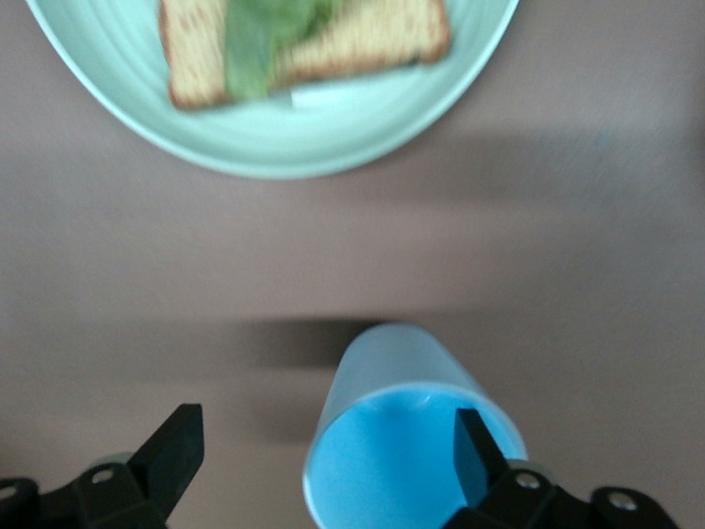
### How far does the spot at pixel (x=458, y=434) lie from the point of view of this shot?
[a] 2 inches
[b] 3 inches
[c] 6 inches
c

### How far does the spot at pixel (x=69, y=244) lie from the point of view of this shot?
[a] 8 inches
[b] 1 inch
[c] 5 inches
[d] 2 inches
a

### How far does the spot at pixel (x=280, y=422) lie from the point of view of this shot?
[a] 9 inches
[b] 20 inches
[c] 92 inches
[d] 43 inches
a

